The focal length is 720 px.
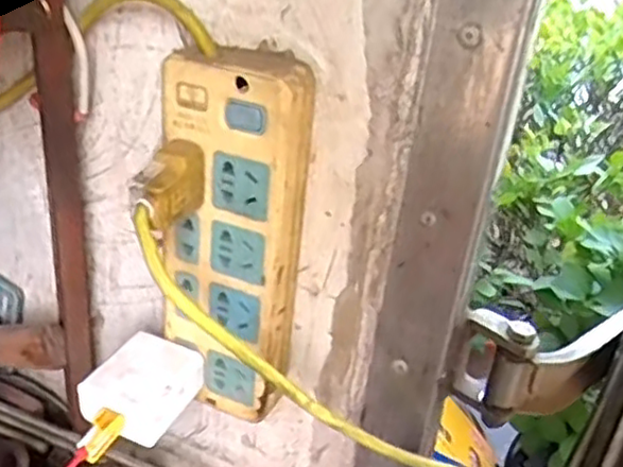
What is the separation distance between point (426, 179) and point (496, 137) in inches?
1.63

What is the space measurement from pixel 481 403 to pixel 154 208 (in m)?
0.271

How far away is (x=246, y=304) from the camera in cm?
41.9

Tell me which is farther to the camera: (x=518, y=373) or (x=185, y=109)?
(x=518, y=373)

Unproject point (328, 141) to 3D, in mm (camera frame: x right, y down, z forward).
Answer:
(9, -50, 391)

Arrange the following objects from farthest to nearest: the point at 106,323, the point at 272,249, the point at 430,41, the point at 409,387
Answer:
the point at 106,323
the point at 409,387
the point at 272,249
the point at 430,41

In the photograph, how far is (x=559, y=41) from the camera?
5.185 feet

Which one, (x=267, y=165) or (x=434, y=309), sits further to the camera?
(x=434, y=309)

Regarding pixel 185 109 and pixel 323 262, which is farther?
pixel 323 262

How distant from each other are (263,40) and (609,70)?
4.527 feet

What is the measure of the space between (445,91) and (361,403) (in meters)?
0.208

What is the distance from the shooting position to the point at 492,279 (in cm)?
81.3

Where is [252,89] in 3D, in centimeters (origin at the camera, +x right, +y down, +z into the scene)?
(-2.9, -7.1, 35.6)

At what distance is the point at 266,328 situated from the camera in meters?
0.422

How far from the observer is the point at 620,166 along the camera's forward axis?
940 mm

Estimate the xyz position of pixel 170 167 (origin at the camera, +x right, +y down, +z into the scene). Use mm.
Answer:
(-72, -34, 366)

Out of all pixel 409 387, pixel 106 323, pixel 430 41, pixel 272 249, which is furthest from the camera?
pixel 106 323

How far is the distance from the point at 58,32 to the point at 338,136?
169 mm

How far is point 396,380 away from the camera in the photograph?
44.4 cm

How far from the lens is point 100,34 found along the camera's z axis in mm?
424

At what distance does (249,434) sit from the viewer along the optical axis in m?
0.520

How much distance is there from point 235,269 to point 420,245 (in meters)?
0.105

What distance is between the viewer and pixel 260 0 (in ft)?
1.222
